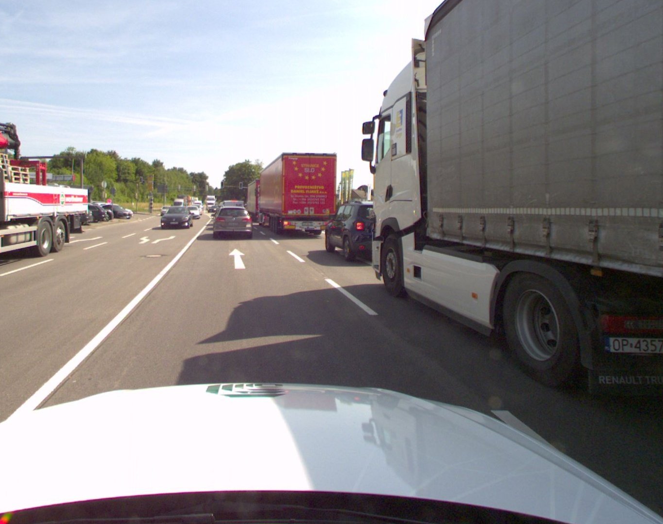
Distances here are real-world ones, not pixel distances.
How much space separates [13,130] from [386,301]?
1350cm

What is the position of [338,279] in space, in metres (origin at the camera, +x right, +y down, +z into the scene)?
(0.06, 0.33, 9.70)

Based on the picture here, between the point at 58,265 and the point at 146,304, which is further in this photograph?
the point at 58,265

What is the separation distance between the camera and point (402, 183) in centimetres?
754

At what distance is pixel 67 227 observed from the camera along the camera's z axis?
587 inches

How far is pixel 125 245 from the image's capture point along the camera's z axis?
1665 centimetres

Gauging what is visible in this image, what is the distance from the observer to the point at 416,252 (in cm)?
714

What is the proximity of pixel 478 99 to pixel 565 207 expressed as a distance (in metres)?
1.69

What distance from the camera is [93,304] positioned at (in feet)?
22.2

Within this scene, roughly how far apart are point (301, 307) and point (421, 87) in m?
3.63

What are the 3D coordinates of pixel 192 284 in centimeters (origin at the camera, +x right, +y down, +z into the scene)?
(-265, 44, 862)

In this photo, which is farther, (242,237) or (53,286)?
(242,237)

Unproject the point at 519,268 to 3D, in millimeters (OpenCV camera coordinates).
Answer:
(1621, 27, 4673)

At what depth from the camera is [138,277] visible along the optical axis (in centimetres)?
939

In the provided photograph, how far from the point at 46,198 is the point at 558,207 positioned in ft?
44.2

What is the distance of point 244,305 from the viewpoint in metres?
7.09

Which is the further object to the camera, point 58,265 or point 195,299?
point 58,265

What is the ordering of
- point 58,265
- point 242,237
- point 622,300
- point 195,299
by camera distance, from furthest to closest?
point 242,237 > point 58,265 > point 195,299 > point 622,300

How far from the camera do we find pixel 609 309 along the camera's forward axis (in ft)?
12.8

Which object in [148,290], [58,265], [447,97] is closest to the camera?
[447,97]

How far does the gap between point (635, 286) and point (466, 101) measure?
2373 millimetres

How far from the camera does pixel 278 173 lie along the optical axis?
23.6 meters

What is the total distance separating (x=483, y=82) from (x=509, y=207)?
1.30m
